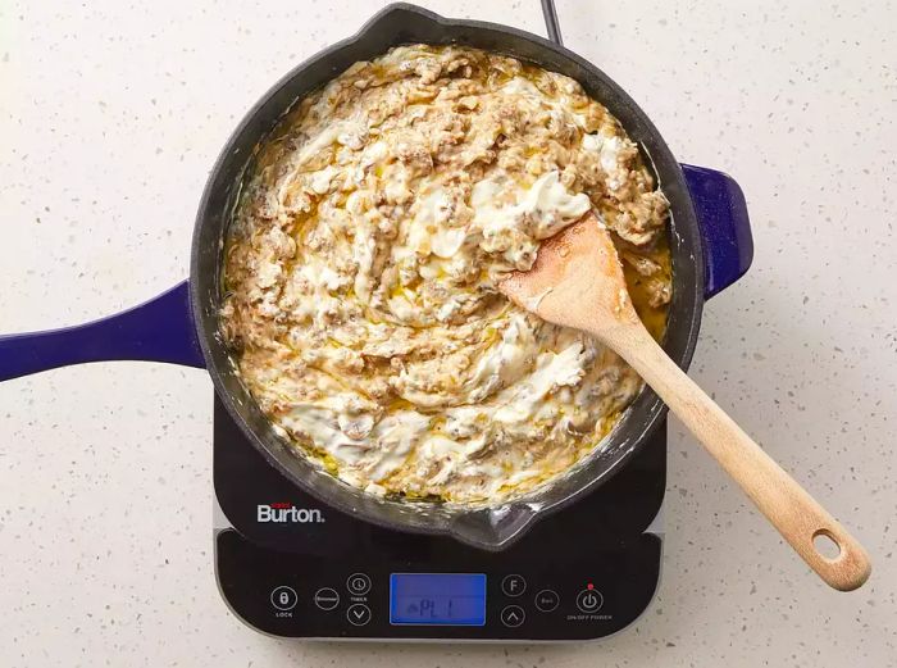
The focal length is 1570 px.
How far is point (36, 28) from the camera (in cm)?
113.3
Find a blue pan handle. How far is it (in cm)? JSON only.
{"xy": [720, 226], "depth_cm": 100.1}
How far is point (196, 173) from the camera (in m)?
1.130
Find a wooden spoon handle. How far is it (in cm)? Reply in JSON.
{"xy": [748, 463], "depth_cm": 91.2}
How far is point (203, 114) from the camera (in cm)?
113.1
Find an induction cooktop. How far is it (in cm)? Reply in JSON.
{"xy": [432, 572], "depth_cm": 109.1}
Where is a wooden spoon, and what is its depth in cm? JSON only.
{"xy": [615, 322], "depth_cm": 95.2}
